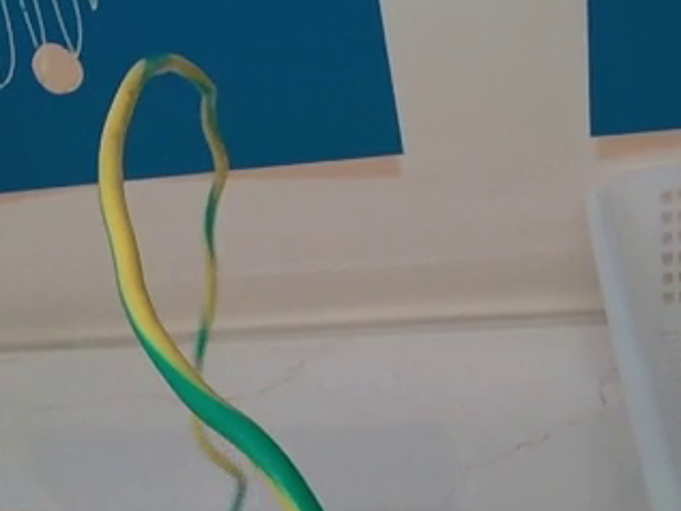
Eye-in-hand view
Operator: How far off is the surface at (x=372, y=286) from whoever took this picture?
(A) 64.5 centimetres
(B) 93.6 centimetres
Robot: (A) 64.5 centimetres
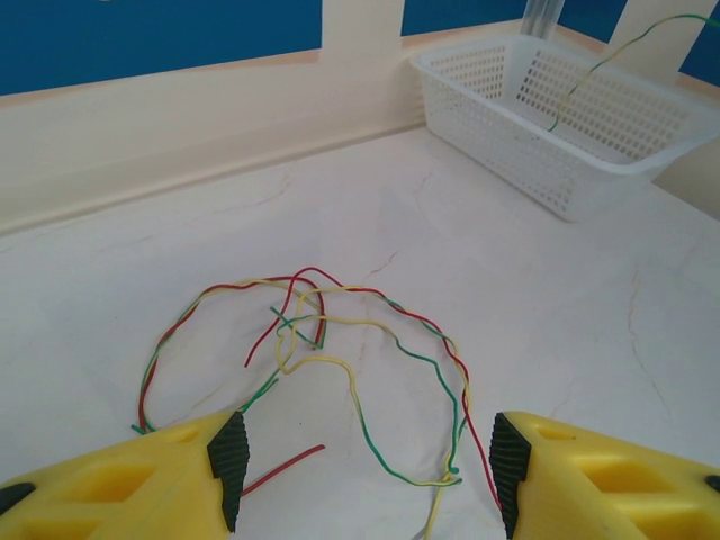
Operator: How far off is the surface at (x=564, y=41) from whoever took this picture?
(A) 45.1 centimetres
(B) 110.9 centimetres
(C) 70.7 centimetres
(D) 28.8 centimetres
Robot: (C) 70.7 centimetres
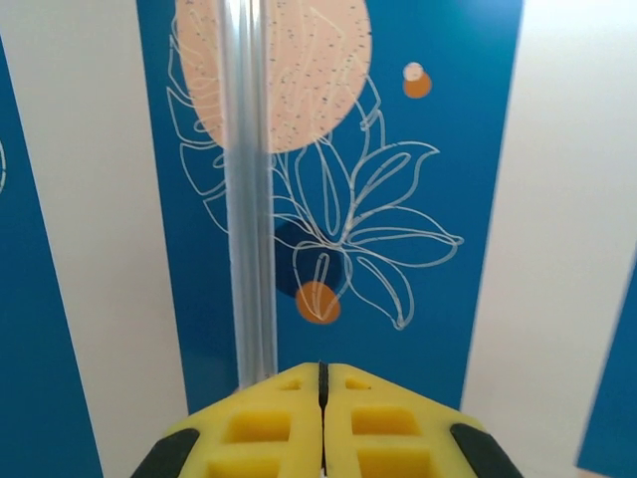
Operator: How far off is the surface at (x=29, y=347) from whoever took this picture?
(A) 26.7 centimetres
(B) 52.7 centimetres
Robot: (A) 26.7 centimetres
